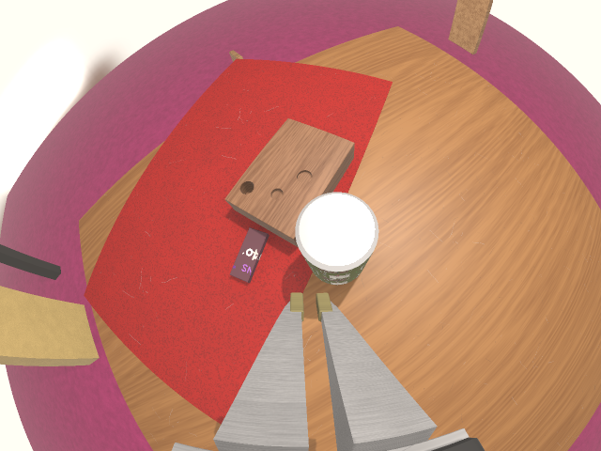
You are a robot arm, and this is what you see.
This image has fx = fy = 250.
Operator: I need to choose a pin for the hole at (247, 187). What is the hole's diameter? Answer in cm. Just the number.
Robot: 2.0
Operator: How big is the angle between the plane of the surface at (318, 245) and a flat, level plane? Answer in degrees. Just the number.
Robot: 0
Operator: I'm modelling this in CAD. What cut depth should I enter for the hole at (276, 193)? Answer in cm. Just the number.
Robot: 0.6
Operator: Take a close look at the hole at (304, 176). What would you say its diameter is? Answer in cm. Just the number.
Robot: 2.0
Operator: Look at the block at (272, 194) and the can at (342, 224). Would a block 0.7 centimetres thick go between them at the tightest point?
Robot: Yes.
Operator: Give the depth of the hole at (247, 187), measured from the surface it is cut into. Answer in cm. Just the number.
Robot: 2.2
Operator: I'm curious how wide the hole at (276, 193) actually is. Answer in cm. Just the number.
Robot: 1.6
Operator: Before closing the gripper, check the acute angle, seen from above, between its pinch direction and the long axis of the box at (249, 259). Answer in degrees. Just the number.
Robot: 70
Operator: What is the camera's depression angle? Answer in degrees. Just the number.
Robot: 68
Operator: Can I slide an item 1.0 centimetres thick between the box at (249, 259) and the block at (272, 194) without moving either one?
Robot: No.
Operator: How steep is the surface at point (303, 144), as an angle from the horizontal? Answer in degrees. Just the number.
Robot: 0
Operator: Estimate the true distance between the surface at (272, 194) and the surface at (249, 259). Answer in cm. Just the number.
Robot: 9.0
